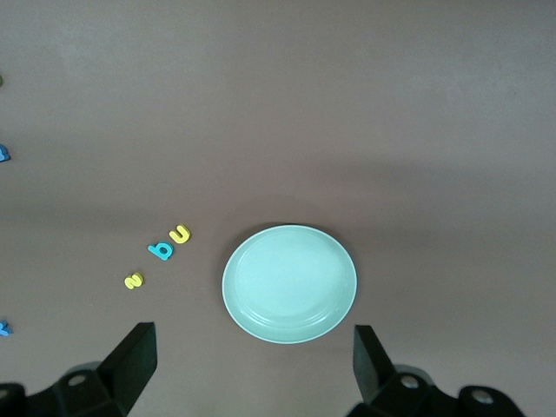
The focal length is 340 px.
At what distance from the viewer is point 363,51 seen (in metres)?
0.422

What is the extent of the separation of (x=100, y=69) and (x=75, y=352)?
1.459 feet

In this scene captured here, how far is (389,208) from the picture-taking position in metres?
0.489

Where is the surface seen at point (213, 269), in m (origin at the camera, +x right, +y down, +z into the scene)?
(-0.101, 0.091, 0.510)

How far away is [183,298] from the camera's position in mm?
524

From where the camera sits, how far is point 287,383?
58.4 centimetres

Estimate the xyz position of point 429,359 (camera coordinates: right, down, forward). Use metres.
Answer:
(0.259, 0.259, 0.577)

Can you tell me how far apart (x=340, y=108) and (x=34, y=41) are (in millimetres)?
387

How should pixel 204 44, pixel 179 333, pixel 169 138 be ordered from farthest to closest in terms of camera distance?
pixel 179 333 > pixel 169 138 > pixel 204 44

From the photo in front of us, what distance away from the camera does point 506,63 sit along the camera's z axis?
17.01 inches

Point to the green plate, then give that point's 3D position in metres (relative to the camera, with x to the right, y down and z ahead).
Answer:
(288, 283), at (0.013, 0.114, 0.518)

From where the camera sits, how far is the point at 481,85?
1.442 ft

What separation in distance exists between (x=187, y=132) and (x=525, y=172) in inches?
18.85

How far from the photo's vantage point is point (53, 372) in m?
0.559

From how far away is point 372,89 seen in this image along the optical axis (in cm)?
43.6

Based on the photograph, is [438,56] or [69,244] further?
[69,244]

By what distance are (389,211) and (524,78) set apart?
0.244 m

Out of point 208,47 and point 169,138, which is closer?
point 208,47
